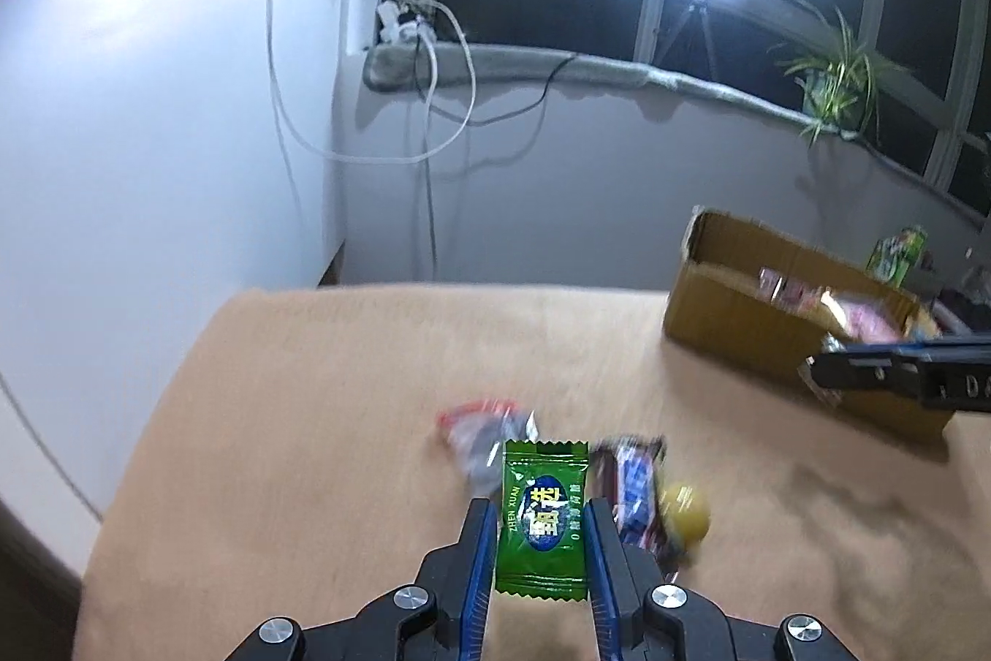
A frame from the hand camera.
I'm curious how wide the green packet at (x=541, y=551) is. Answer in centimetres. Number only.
2.1
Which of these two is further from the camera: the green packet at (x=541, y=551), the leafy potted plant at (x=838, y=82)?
leafy potted plant
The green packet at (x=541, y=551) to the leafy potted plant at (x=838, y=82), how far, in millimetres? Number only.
898
